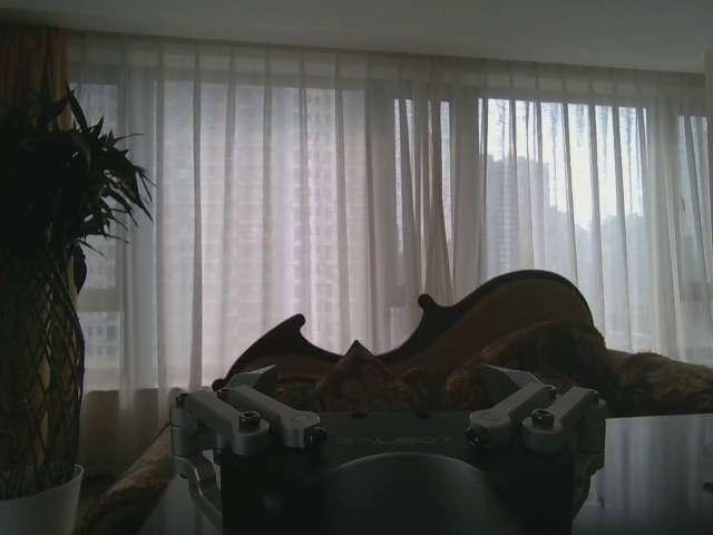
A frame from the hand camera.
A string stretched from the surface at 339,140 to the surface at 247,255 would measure 0.8 m.
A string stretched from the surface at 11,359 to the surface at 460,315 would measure 1.7 m.
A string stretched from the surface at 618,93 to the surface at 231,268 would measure 2.6 m.
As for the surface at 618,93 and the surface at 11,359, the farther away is the surface at 618,93.
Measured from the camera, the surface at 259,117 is 2.4 m away.
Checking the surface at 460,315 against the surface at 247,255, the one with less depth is the surface at 460,315.
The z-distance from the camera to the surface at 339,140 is 2.5 m.
